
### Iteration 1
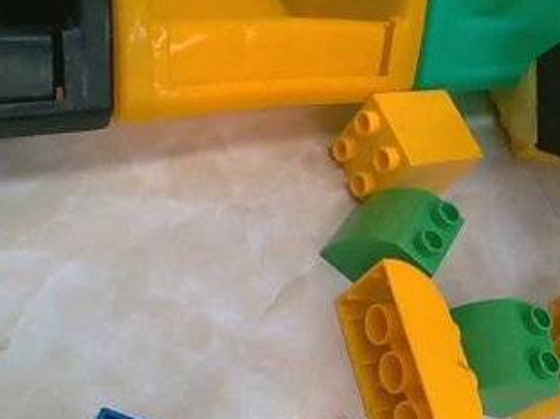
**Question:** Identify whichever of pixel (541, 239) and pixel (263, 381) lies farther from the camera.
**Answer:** Probably pixel (541, 239).

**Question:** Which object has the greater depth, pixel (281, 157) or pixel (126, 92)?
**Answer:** Pixel (281, 157) is further.

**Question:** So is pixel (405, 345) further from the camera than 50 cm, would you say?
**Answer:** no

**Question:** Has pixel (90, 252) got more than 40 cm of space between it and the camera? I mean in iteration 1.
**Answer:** no

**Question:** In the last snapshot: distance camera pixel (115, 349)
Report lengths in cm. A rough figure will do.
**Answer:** Looks like 20 cm.


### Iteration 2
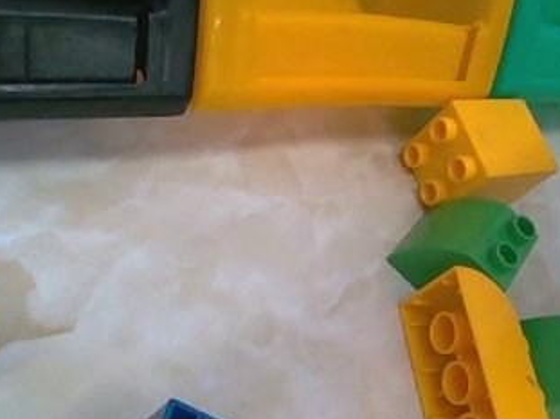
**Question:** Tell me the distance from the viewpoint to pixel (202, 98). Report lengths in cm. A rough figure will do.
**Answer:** Close to 20 cm.

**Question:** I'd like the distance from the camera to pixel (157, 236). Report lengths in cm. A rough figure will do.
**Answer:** 21 cm from the camera.

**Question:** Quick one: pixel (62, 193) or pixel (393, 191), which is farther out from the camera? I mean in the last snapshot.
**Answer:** Pixel (393, 191).

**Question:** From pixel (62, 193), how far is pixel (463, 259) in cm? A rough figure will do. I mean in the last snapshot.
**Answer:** Somewhere around 12 cm.

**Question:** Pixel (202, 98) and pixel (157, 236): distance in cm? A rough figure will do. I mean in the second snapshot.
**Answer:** It comes to 4 cm.

